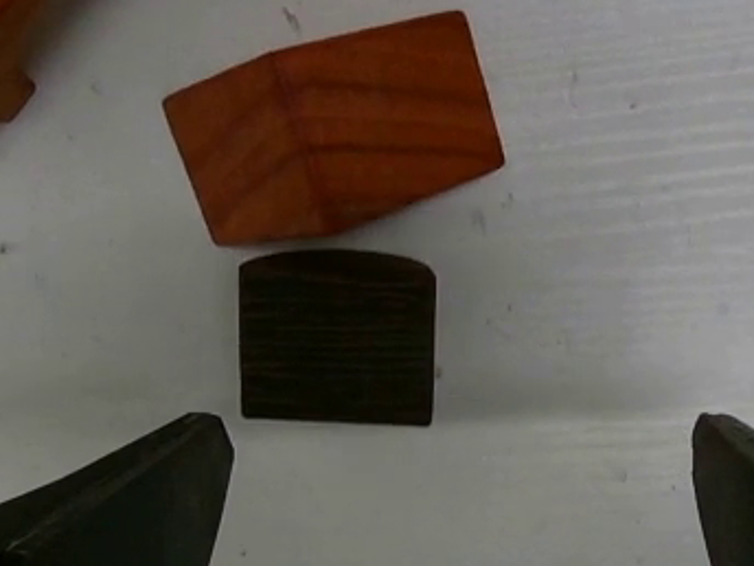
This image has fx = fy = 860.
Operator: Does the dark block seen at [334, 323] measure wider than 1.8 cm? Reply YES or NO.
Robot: YES
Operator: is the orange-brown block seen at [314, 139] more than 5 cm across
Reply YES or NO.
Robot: NO
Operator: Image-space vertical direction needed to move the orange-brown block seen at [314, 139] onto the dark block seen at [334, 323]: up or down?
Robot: down
